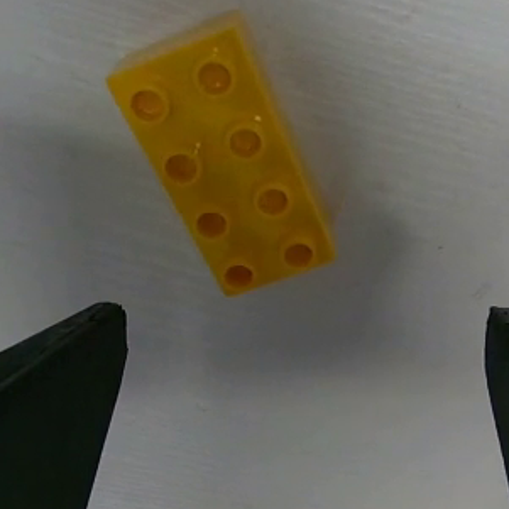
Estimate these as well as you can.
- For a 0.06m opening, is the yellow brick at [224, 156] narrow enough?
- Yes
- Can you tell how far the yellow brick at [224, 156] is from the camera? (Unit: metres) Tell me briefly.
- Approximately 0.156m.
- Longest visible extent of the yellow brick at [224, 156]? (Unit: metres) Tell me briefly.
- About 0.064m.
